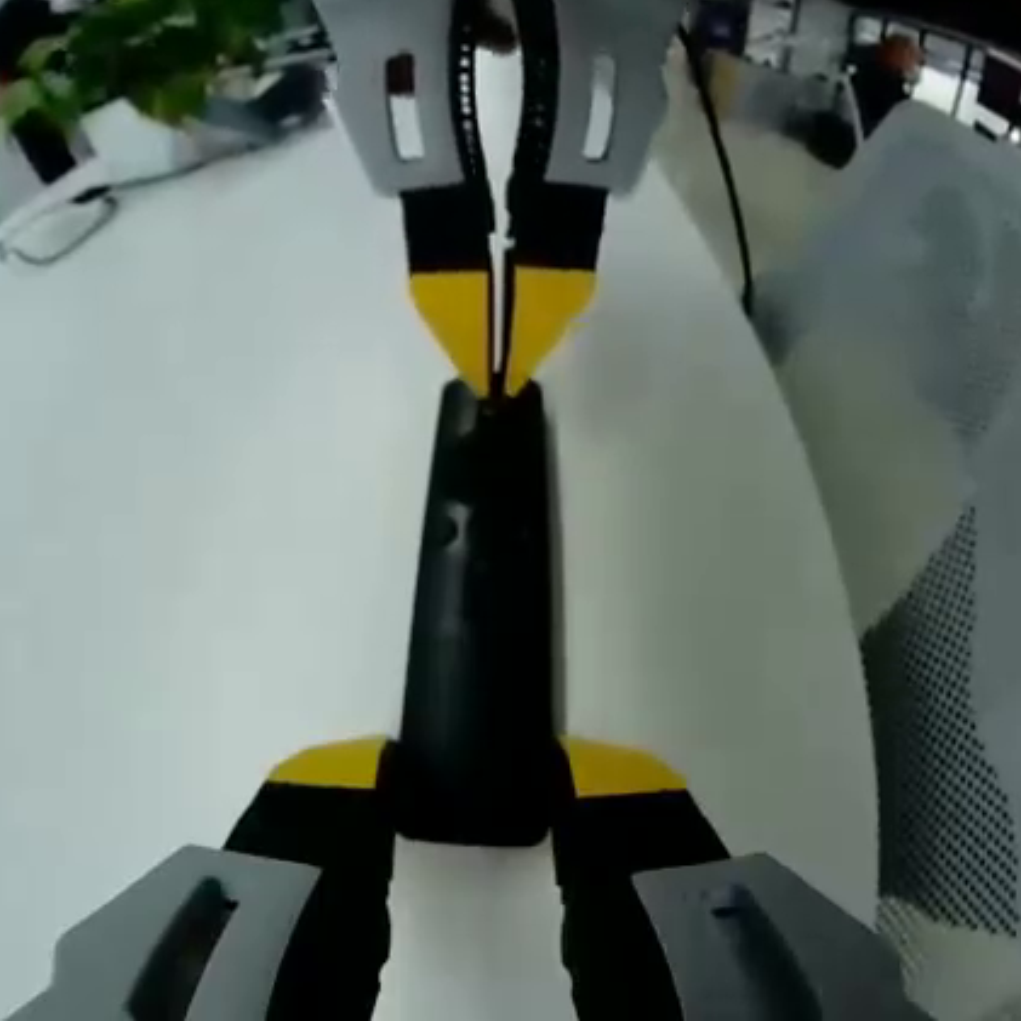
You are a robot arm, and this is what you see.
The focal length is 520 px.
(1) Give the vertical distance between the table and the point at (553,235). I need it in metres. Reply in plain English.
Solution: It's 0.082 m up.
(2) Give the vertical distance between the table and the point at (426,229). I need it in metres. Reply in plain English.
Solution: It's 0.085 m up.
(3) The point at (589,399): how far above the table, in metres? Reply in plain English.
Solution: It's 0.000 m up.
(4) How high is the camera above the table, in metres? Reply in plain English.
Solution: It's 0.140 m up.
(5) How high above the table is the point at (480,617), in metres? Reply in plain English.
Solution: It's 0.015 m up.
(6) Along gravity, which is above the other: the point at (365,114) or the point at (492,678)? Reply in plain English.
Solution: It's the point at (365,114).
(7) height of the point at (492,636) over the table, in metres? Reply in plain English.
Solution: It's 0.015 m up.
